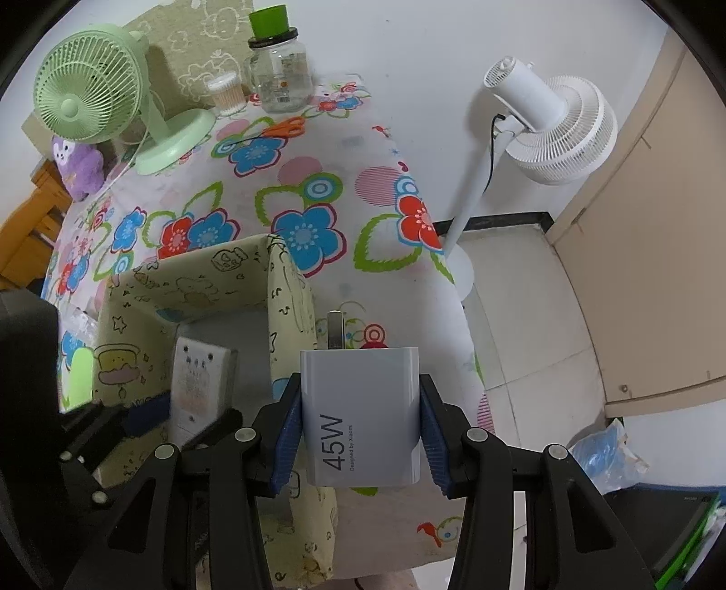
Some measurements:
Which lies at a shorter distance from the camera: the floral tablecloth at (294, 180) or the box at (290, 291)?
The box is closer.
Please compute the straight-line distance between the floral tablecloth at (294, 180) and the white fan at (563, 132). In meters, please.
Roughly 0.484 m in a straight line.
Guess how far the white fan at (563, 132) is from the lens. In meters, please.
Maybe 0.331 m.
Give the depth of the surface at (593, 320) relative to the camera. In meters, please.
Maybe 0.895 m.
How far away does the surface at (389, 284) sit from the point where this was shot in meters?
That's 0.243 m.
Which is nearest the camera out of the surface at (476, 233) and the surface at (525, 179)?
The surface at (525, 179) is closest.
